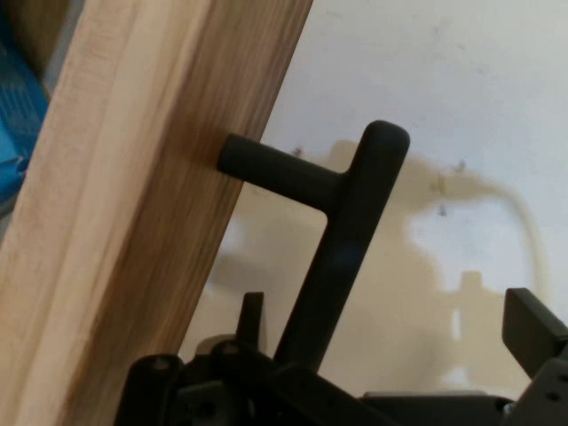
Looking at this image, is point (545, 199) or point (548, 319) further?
point (545, 199)

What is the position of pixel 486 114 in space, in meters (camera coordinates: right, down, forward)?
(0.087, -0.042, 0.232)

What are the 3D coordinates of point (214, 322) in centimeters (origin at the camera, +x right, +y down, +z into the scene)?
(-3.2, 5.1, 24.8)

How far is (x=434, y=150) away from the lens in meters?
0.23

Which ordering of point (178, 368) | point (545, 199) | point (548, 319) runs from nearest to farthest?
1. point (178, 368)
2. point (548, 319)
3. point (545, 199)

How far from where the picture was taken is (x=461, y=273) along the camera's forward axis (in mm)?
233

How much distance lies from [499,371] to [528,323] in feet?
0.29

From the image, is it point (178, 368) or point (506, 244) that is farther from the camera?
point (506, 244)

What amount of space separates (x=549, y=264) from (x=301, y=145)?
117mm

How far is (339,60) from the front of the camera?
0.24m

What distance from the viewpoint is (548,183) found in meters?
0.23

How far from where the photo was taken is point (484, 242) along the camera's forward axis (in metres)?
0.23

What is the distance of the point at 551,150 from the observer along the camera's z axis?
227 millimetres

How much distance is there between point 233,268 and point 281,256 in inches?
0.91

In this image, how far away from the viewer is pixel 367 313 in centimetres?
23.8

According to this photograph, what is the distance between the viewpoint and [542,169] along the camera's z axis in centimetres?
22.8

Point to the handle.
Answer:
[355, 214]

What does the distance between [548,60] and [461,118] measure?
42mm
